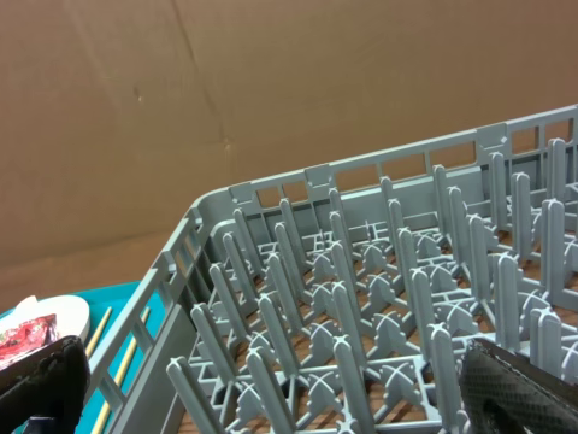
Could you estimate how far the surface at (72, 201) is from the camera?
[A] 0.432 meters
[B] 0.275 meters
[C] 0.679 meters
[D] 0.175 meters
C
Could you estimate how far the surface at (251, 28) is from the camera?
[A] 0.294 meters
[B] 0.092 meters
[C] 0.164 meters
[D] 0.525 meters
D
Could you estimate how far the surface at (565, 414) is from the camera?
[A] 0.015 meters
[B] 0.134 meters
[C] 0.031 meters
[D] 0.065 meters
D
